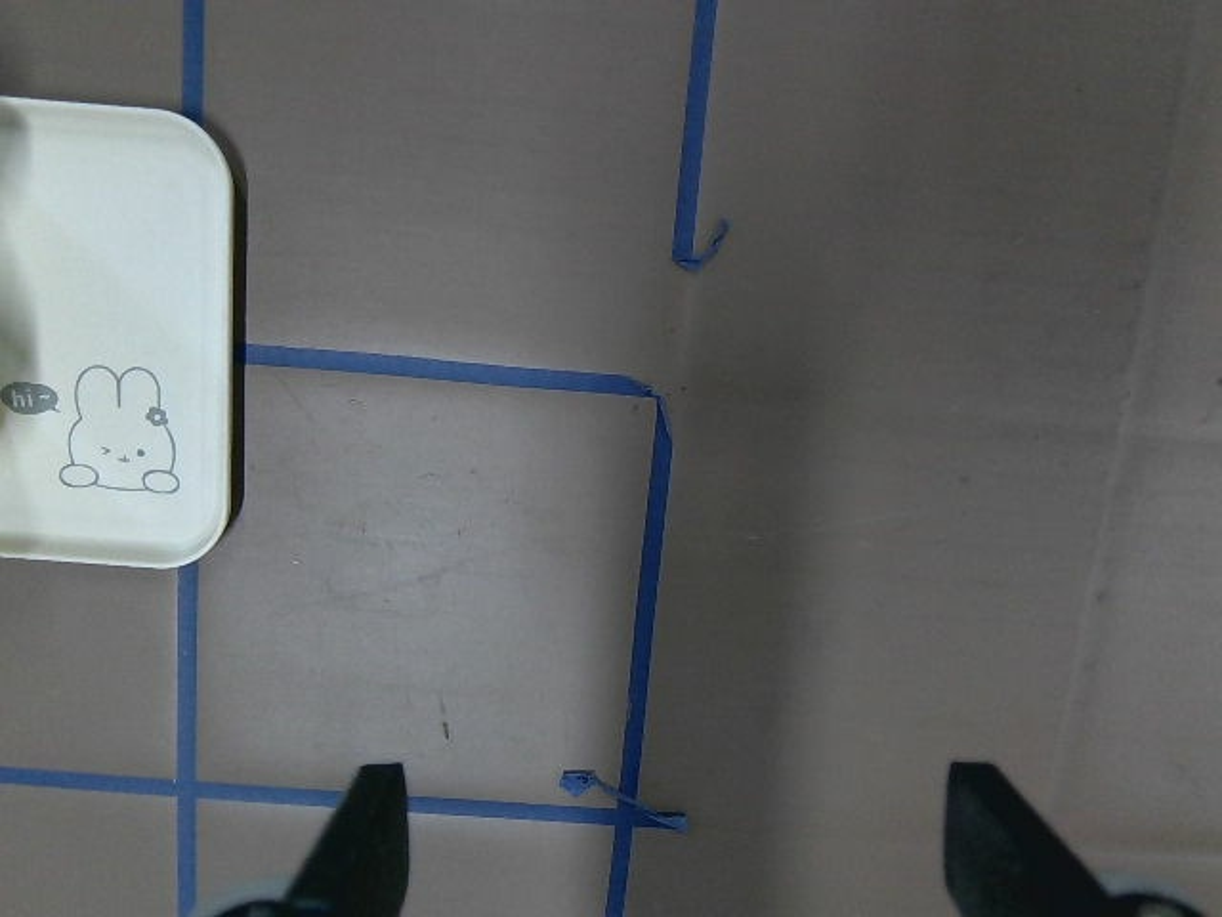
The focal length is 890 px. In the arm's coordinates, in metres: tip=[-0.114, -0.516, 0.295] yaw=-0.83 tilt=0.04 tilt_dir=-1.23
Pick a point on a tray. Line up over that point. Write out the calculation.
Tray: at (105, 247)
Going straight down, the gripper lands at: (623, 498)
Gap right in the image ≈ -0.250 m
Gap up in the image ≈ 0.131 m
Image right, in the arm's axes = (cos(yaw), sin(yaw)) = (cos(-0.83), sin(-0.83)) = (0.675, -0.738)
Image up, in the arm's axes = (-sin(yaw), cos(yaw)) = (0.738, 0.675)
Move = gap right × image right + gap up × image up = -0.250 × (0.675, -0.738) + 0.131 × (0.738, 0.675) = (-0.072, 0.273) m
New position = tip + move = (-0.114, -0.516) + (-0.072, 0.273) = (-0.186, -0.243) m
Distance to move = √((-0.072)² + 0.273²) = 0.282 m
Lined up already (within 0.02 m)? 0.282 ≥ 0.02, so no
